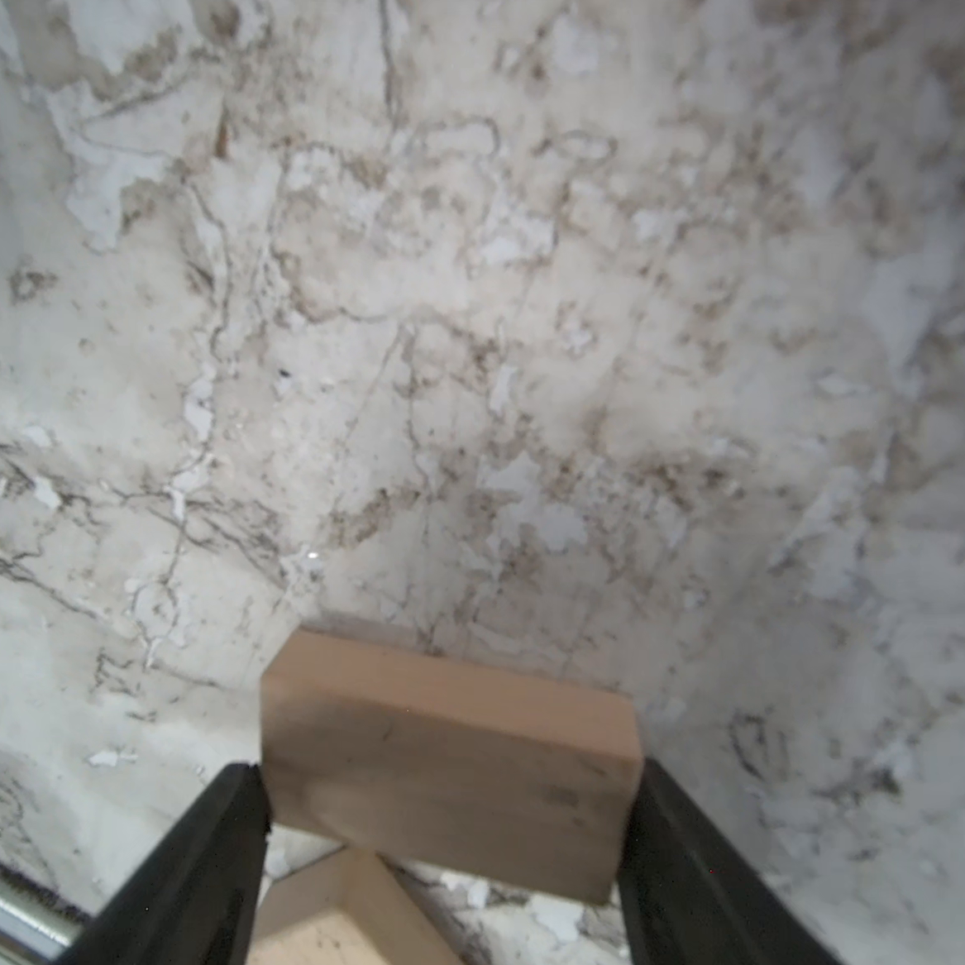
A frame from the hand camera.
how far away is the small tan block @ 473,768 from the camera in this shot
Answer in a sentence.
In this image, the depth of the small tan block @ 473,768 is roughly 83 millimeters.
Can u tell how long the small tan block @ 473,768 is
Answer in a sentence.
Measured end to end, the small tan block @ 473,768 is approximately 57 millimeters.
